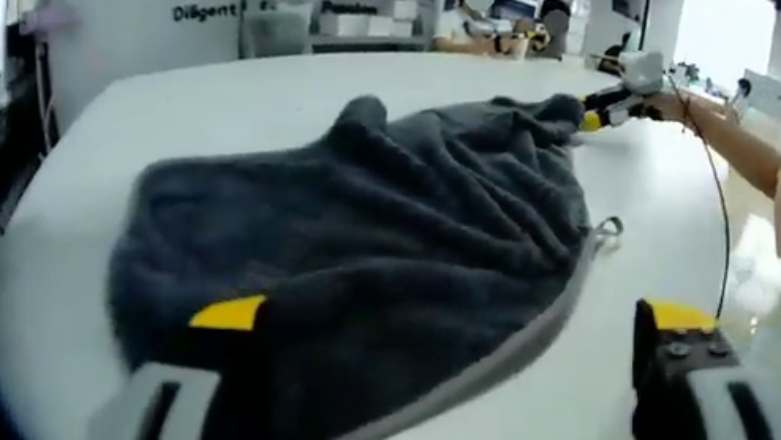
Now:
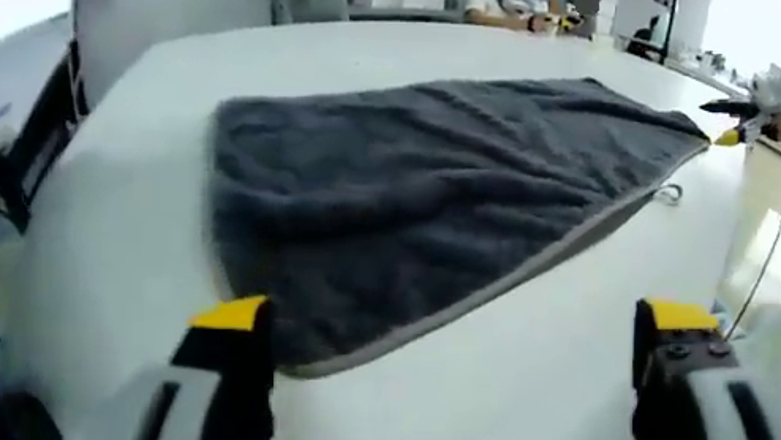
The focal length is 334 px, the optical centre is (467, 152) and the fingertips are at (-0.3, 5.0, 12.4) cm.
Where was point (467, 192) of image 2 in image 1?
[391, 291]
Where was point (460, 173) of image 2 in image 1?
[385, 263]
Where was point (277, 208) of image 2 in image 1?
[176, 307]
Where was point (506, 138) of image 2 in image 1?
[445, 204]
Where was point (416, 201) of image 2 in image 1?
[330, 302]
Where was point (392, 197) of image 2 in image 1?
[303, 295]
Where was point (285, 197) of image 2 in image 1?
[185, 294]
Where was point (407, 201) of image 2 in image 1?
[319, 302]
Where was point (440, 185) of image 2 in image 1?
[360, 281]
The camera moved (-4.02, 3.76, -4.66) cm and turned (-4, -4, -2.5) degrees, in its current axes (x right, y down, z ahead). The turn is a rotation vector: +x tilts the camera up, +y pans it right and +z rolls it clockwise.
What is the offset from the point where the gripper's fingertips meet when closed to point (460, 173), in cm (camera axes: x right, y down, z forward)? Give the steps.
Match in image 1: (385, 263)
Lens distortion: too large to triangulate
Depth by eye ≈ 24.4 cm
Right of the camera = (x - centre x) · depth / focal length = (460 - 467) · 24.4 / 334 = -0.5 cm
Down from the camera = (y - centre y) · depth / focal length = (173 - 152) · 24.4 / 334 = 1.5 cm
Offset = (right, down, depth) - fingertips = (-0.5, 1.5, 24.4) - (-0.3, 5.0, 12.4) = (-0.2, -3.5, 12.0) cm
Is that point where the fingertips would close? no
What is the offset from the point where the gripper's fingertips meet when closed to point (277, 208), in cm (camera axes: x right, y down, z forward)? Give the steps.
Match in image 1: (176, 307)
Lens distortion: too large to triangulate
Depth by eye ≈ 17.8 cm
Right of the camera ≈ -11.6 cm
Down from the camera ≈ 3.4 cm
Offset = (right, down, depth) - fingertips = (-11.6, 3.4, 17.8) - (-0.3, 5.0, 12.4) = (-11.3, -1.6, 5.4) cm
Is that point where the fingertips would close? no
